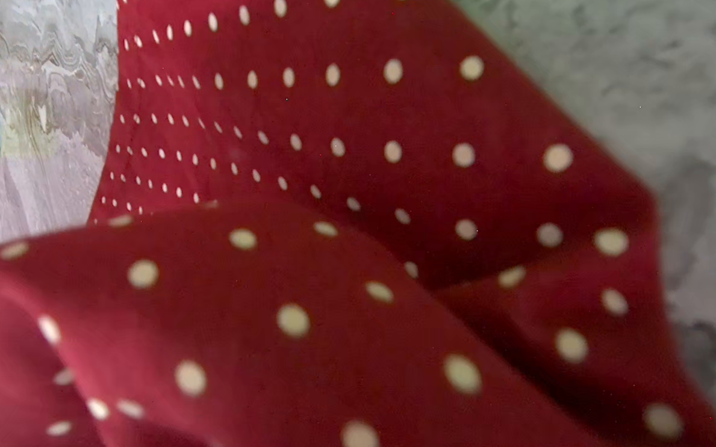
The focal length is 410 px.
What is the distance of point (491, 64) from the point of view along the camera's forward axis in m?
0.074

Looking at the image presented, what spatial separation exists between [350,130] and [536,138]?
36mm

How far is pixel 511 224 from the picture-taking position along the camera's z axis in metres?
0.074

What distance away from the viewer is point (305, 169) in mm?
100

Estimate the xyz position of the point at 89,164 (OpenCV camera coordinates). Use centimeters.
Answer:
(-16.0, -3.3, 21.9)

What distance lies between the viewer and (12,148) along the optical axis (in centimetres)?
34.4

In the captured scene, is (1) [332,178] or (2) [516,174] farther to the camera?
(1) [332,178]

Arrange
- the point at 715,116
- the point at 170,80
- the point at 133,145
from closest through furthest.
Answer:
the point at 715,116, the point at 170,80, the point at 133,145

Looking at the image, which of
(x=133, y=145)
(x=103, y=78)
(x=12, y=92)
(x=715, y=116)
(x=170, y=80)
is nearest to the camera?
(x=715, y=116)

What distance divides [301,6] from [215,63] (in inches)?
1.47

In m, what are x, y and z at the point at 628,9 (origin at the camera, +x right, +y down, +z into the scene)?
(0.039, -0.030, 0.069)

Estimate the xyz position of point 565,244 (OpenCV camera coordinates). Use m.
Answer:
(0.031, 0.003, 0.069)

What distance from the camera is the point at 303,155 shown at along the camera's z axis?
9.9 cm

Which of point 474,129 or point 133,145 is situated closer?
point 474,129

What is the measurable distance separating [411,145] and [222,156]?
66 mm

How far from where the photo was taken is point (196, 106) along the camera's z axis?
12.7 cm

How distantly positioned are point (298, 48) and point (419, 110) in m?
0.034

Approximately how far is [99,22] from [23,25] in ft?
0.517

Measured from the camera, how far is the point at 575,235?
0.069 m

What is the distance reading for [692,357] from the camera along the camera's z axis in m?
0.069

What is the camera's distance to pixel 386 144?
0.279 feet

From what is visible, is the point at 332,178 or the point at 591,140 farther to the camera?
the point at 332,178

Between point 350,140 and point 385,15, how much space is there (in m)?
0.023
